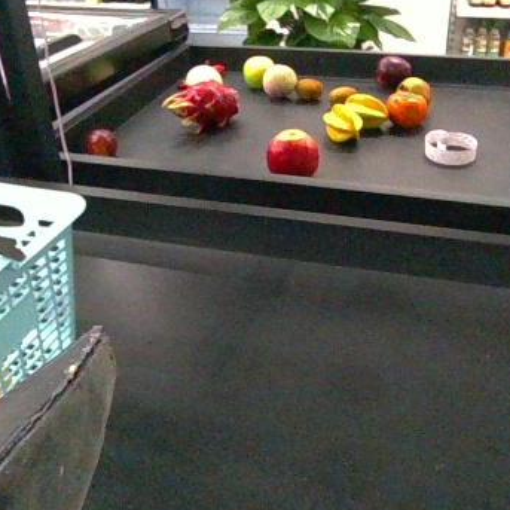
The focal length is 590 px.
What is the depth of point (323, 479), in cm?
55.2
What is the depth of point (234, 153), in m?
1.189
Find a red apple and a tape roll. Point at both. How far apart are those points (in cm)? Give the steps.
Red apple: at (292, 149), depth ≈ 106.2 cm
Tape roll: at (448, 147), depth ≈ 115.0 cm
Gap across the image ≈ 30.3 cm
Depth gap = 115.0 - 106.2 = 8.8 cm
Total distance = √(gap across the image² + depth gap²) = √(30.3² + 8.8²) = 31.6 cm
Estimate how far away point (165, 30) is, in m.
1.601
